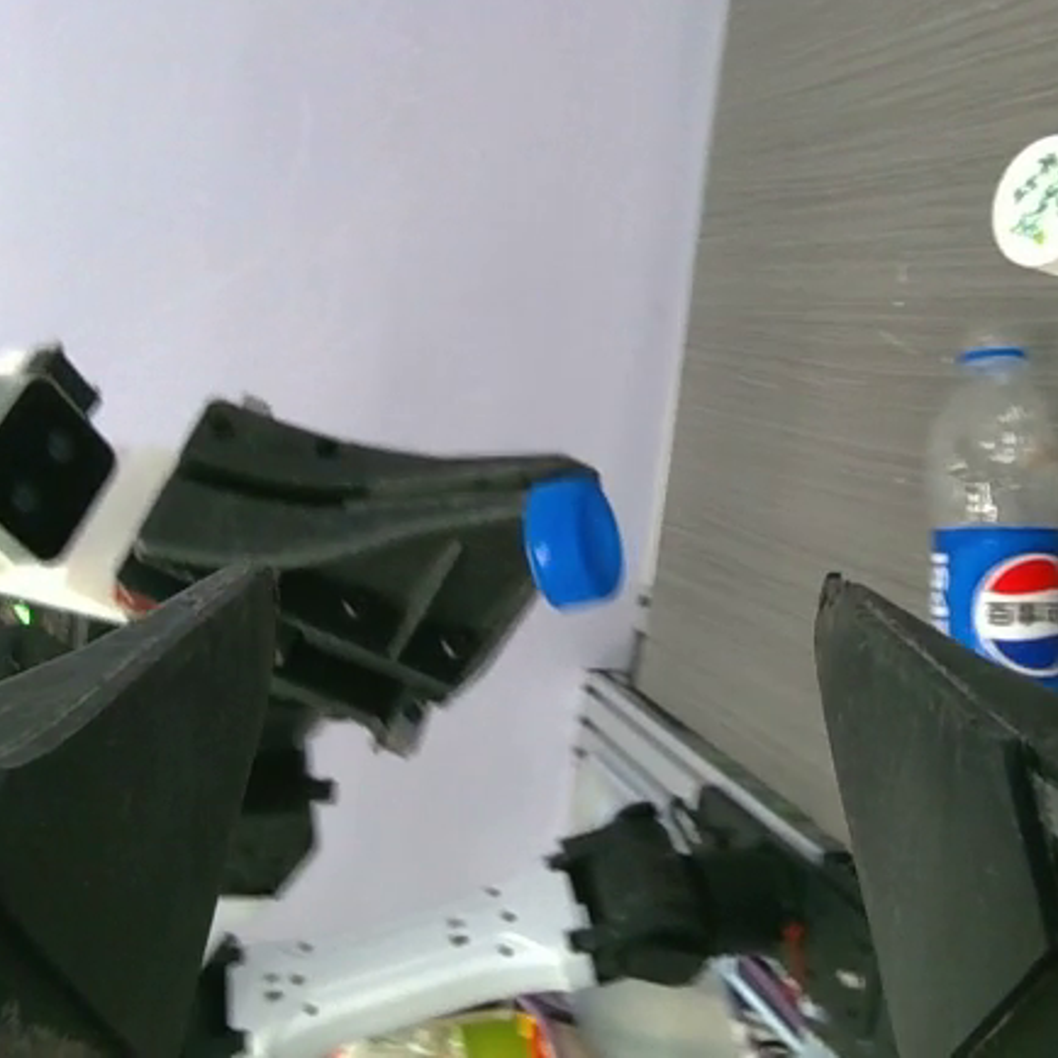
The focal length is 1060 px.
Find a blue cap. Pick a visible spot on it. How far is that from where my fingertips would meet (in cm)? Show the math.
Where the fingertips would meet: at (539, 595), depth ≈ 14.9 cm
Blue cap: at (576, 544), depth ≈ 23.3 cm
Forward = object depth − fingertip depth = 23.3 − 14.9 = 8.4 cm
Right of the fingertips ≈ 0.6 cm
Down from the fingertips ≈ -0.2 cm
Distance = √(forward² + right² + down²) = √(8.4² + 0.6² + (-0.2)²) = 8.4 cm
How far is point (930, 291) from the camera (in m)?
0.584
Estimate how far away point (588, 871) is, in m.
0.609
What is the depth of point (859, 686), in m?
0.125
